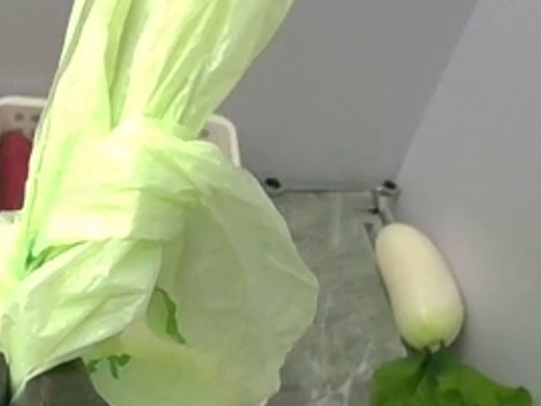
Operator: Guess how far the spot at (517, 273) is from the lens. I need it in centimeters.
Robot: About 70.3 centimeters from the camera.
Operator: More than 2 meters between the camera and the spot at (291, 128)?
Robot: No.
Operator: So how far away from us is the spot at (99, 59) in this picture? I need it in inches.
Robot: Looks like 5.0 inches.
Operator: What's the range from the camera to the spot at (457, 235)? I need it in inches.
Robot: About 30.9 inches.
